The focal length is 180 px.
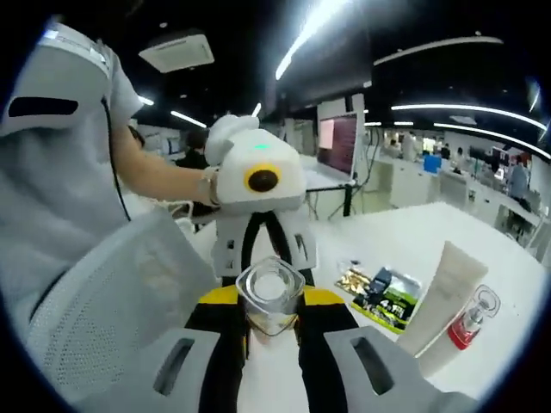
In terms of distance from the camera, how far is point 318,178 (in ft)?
2.193

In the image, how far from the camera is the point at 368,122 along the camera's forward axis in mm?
4182

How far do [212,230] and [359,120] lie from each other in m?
0.612

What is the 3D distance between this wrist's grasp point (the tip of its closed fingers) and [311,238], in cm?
5.1

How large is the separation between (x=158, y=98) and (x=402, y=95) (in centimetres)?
617.8

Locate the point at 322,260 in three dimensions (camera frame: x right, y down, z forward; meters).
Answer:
(0.120, 0.127, 0.416)

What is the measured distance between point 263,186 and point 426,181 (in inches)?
103.94

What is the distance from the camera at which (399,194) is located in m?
2.377

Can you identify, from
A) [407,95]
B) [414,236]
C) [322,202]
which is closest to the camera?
[414,236]

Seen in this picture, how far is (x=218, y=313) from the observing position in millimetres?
73

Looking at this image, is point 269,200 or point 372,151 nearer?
point 269,200

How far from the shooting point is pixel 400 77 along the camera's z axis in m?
2.356

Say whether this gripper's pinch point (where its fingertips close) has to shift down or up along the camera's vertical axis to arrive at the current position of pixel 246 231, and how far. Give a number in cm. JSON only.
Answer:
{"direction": "up", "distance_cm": 3.4}

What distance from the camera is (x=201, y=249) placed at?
1.566ft

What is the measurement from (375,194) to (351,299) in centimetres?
356.3

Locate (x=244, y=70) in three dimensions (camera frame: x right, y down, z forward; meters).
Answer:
(-0.523, -2.614, 2.721)

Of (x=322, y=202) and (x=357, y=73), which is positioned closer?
(x=357, y=73)

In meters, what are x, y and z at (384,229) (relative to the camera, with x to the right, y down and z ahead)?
(0.377, 0.073, 0.530)

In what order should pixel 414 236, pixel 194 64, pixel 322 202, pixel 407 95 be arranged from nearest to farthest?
pixel 414 236
pixel 322 202
pixel 194 64
pixel 407 95

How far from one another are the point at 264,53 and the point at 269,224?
3212 mm

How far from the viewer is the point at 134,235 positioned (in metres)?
0.191

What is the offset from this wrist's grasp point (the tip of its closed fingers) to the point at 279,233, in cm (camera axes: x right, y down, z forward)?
(-0.5, -3.1, 4.2)

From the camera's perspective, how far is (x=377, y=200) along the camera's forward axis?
2903 mm

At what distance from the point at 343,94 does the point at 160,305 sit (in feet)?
2.258

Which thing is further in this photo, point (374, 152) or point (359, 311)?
point (374, 152)

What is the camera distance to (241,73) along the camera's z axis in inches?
112.14

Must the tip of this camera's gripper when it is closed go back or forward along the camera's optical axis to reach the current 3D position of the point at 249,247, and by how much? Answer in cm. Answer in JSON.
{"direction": "forward", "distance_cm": 3.5}
